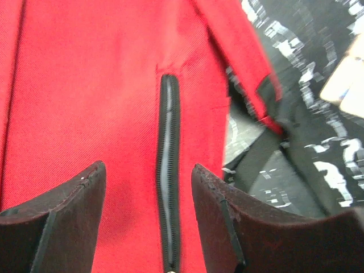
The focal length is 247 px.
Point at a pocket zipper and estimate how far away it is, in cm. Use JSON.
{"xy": [168, 142], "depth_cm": 19.0}
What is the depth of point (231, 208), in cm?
8.0
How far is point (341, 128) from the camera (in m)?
0.281
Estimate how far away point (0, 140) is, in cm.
19.0
